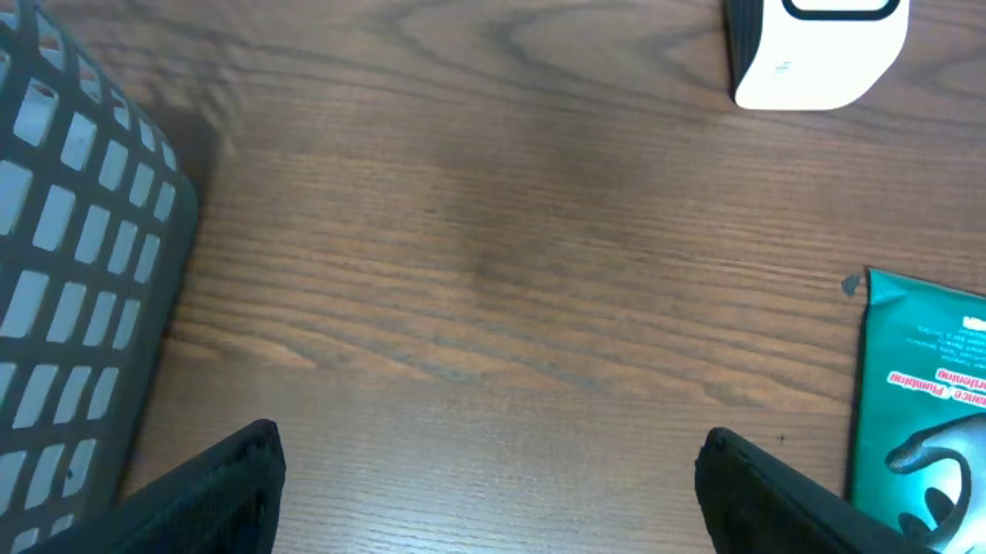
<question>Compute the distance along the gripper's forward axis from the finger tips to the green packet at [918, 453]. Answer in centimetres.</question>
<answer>14.3 centimeters</answer>
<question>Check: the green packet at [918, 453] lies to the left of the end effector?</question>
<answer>No</answer>
